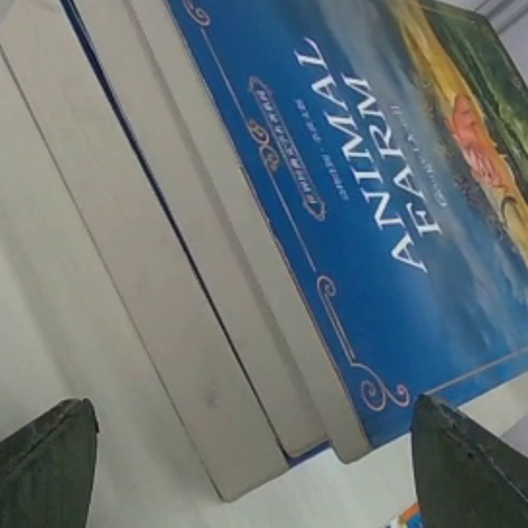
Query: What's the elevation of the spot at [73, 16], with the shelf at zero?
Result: 2.8 centimetres
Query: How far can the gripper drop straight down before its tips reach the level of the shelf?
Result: 4.1 centimetres
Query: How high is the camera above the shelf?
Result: 13.9 centimetres
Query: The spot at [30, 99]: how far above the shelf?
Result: 0.0 centimetres
